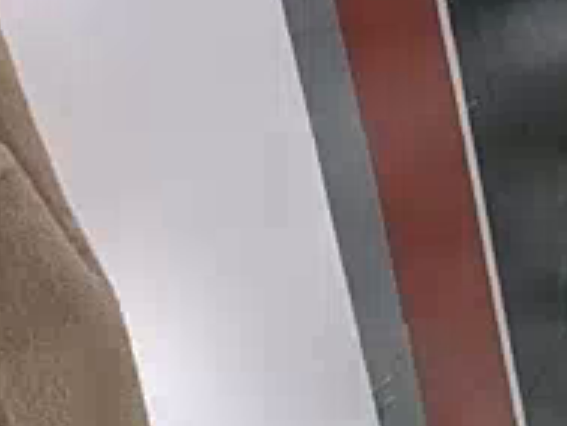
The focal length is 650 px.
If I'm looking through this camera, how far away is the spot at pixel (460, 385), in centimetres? 283.1
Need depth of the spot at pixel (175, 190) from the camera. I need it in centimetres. 38.6
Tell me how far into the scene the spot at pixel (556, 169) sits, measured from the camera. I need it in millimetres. 4178
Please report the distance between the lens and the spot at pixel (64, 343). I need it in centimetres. 29.7
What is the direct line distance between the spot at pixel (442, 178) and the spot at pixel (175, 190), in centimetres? 248.7
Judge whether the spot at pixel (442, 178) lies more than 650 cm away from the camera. No
